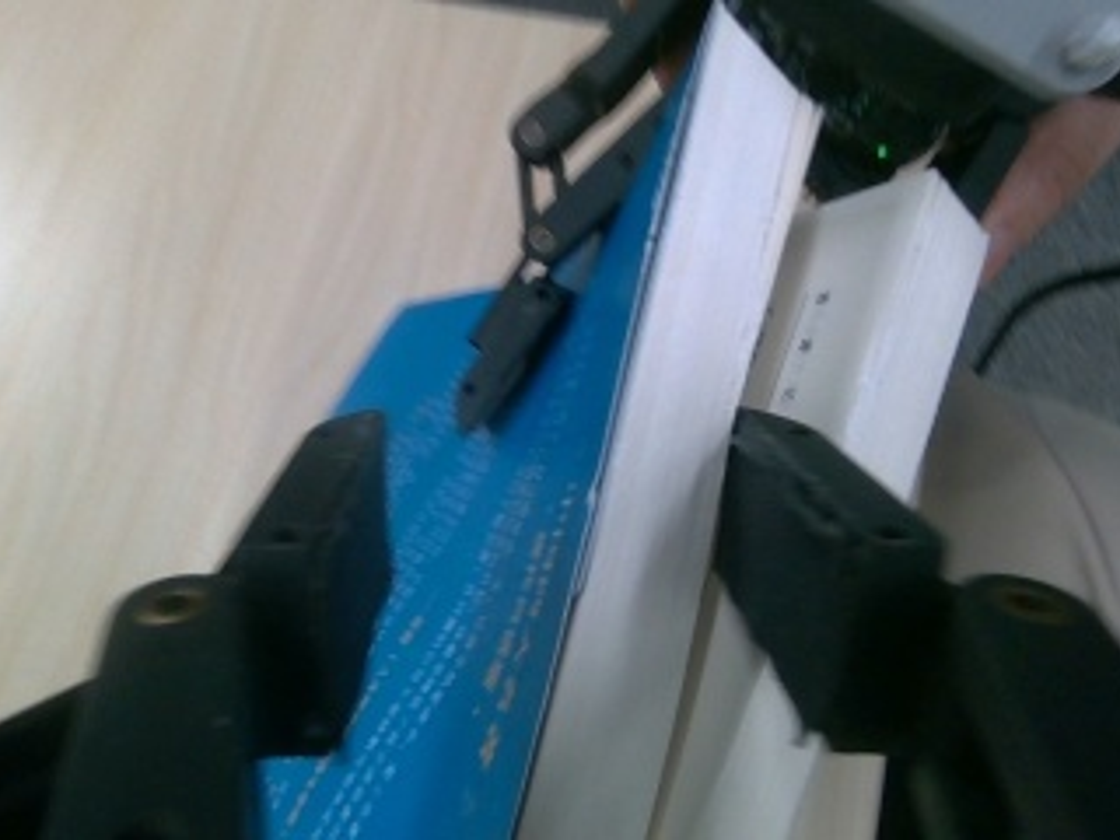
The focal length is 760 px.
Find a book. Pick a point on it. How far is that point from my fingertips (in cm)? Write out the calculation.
Where the fingertips would meet: pixel (552, 464), depth: about 11.2 cm
Book: pixel (652, 456), depth: about 11.5 cm
Ahead = object depth - fingertip depth = 11.5 - 11.2 = 0.3 cm
Right of the fingertips: about 1.5 cm
Down from the fingertips: about -0.1 cm
Total distance = sqrt(ahead^2 + right^2 + down^2) = sqrt(0.3^2 + 1.5^2 + (-0.1)^2) = 1.5 cm
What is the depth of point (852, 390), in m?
0.123
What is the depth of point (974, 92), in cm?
12.4
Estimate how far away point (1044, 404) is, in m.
0.389
